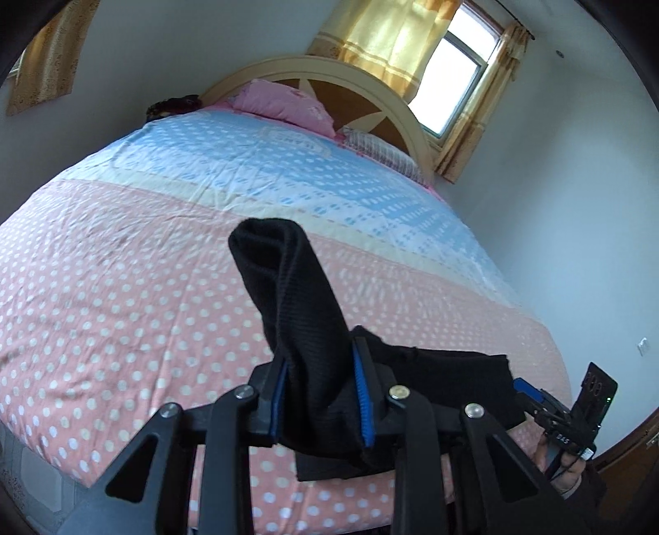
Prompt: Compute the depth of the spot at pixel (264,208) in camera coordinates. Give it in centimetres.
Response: 45.0 cm.

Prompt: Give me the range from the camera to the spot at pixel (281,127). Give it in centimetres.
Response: 105.8 cm.

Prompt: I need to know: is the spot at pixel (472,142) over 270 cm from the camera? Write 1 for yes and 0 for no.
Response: 0

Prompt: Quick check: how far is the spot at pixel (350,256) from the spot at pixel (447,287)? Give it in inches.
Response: 10.5 in.

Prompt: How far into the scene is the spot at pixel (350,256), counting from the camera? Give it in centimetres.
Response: 45.3 cm.

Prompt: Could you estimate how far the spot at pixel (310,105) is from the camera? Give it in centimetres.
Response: 117.9 cm.

